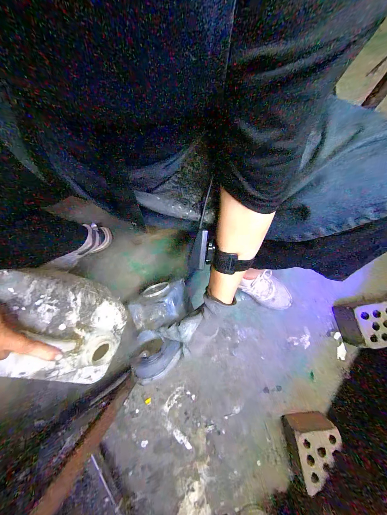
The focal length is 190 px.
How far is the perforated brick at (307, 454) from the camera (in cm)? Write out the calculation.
Opposite edges: (292, 413), (313, 496)
Physical span ≈ 22.0 cm
Span in the image = √((313 − 292)² + (496 − 413)²) = 86 px
Depth = focal length × physical span ÷ span in the image = 190 × 22.0 ÷ 86 = 48.6 cm
